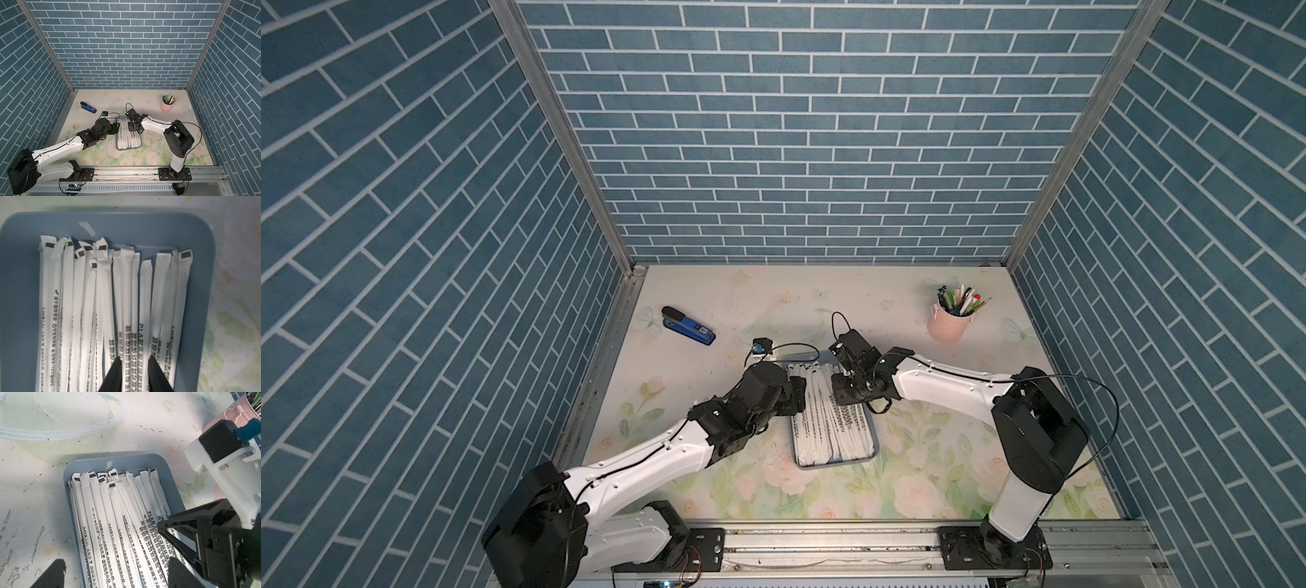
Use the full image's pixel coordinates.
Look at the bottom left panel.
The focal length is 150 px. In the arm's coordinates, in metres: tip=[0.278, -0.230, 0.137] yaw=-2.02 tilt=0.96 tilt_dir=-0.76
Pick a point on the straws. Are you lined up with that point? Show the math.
Straws: pixel (110, 518)
Where the gripper would land if lowered straight down: (79, 554)
Offset right in the picture ≈ 0.041 m
Offset up in the picture ≈ 0.046 m
Picture right, in the arm's axes = (cos(yaw), sin(yaw)) = (cos(-2.02), sin(-2.02)) = (-0.434, -0.901)
Picture up, in the arm's axes = (-sin(yaw), cos(yaw)) = (0.901, -0.434)
Move = offset right · picture right + offset up · picture up = 0.041 · (-0.434, -0.901) + 0.046 · (0.901, -0.434) = (0.024, -0.057) m
New position = tip + move = (0.278, -0.230) + (0.024, -0.057) = (0.302, -0.287) m
Distance to move = √(0.024² + (-0.057)²) = 0.062 m
Lined up (within 0.02 m)? 0.062 ≥ 0.02, so no
